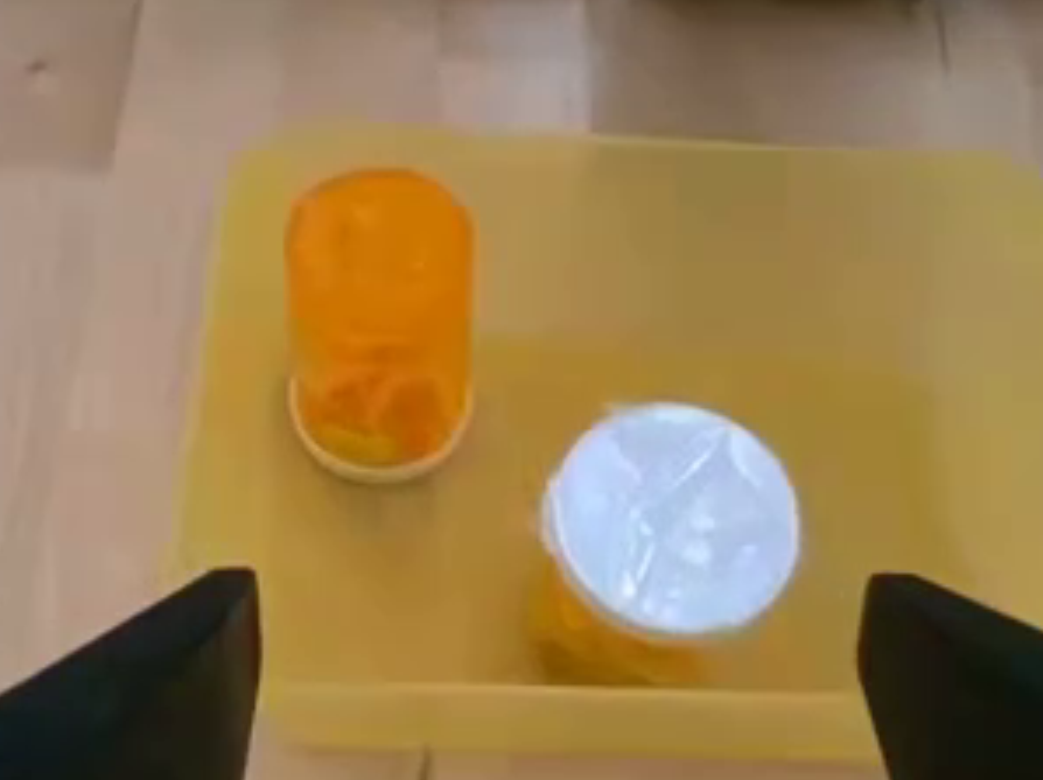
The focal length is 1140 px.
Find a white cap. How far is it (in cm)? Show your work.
Pixel: (673, 512)
Edges: (587, 434), (762, 610)
Size in pixels = √((762 - 587)² + (610 - 434)²) = 248 px
Actual size ≈ 4.5 cm
Distance = focal length × actual size / size in pixels = 1140 × 4.5 / 248 = 20.7 cm
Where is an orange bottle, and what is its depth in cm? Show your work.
Pixel: (376, 222)
Edges: (292, 325), (470, 325)
Size in pixels = 470 - 292 = 178 px
Actual size ≈ 3.8 cm
Distance = focal length × actual size / size in pixels = 1140 × 3.8 / 178 = 24.3 cm
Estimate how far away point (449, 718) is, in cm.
24.2
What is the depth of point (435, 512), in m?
0.27
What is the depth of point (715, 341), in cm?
29.6
